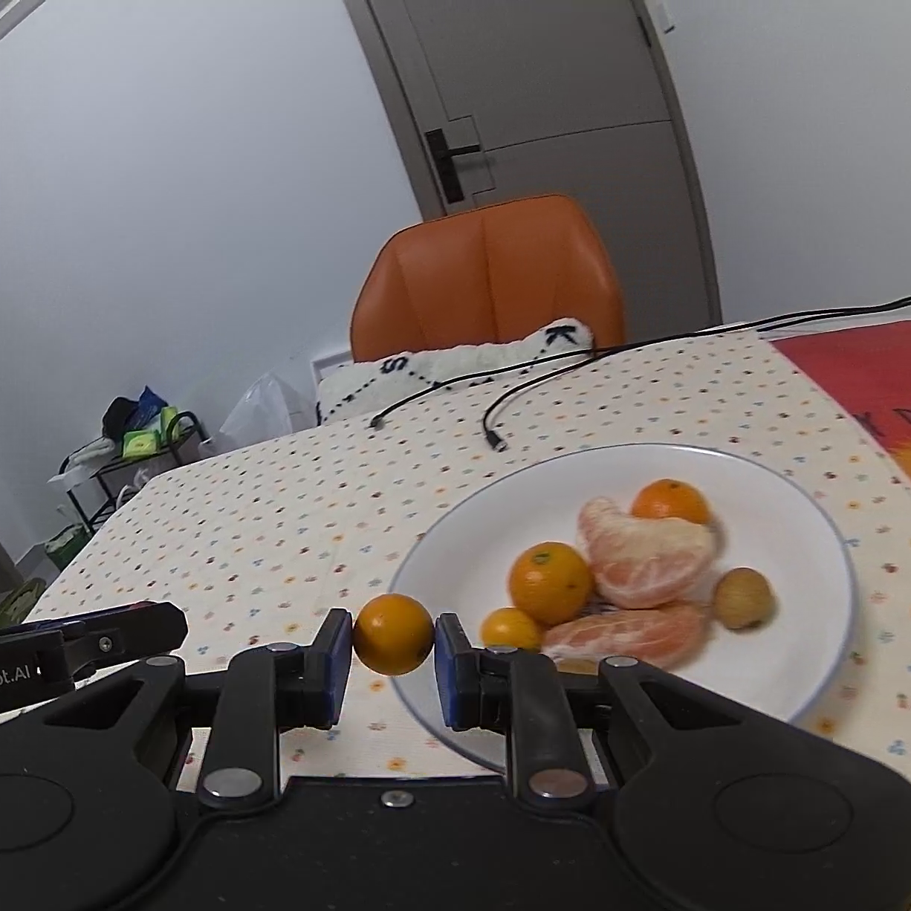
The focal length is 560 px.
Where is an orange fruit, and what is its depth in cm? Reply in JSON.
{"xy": [548, 578], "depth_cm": 23.4}
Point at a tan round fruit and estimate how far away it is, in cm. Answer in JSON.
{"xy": [742, 602], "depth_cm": 19.2}
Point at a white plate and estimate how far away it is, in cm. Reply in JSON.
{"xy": [775, 669], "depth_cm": 17.0}
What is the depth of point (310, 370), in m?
1.846
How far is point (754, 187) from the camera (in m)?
1.024
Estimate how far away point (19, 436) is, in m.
2.136
